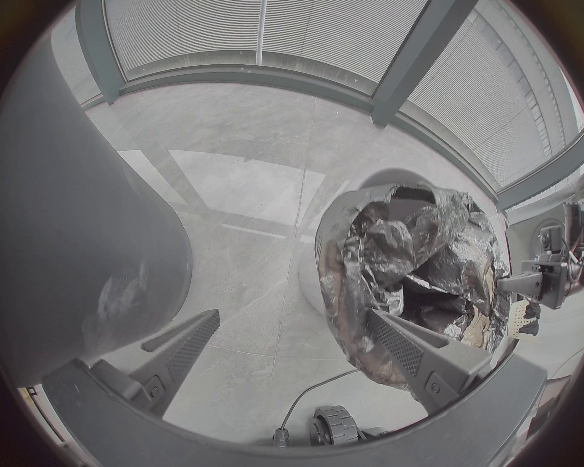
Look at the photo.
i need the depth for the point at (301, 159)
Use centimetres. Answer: Approx. 42.7 centimetres.
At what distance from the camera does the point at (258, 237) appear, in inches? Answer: Approx. 13.7 inches.
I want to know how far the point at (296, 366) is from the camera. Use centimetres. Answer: Approx. 28.2 centimetres.
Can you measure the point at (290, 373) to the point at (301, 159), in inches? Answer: Approx. 21.2 inches.
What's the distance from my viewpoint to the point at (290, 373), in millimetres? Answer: Approx. 275 millimetres.
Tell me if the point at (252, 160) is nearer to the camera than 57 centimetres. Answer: Yes.
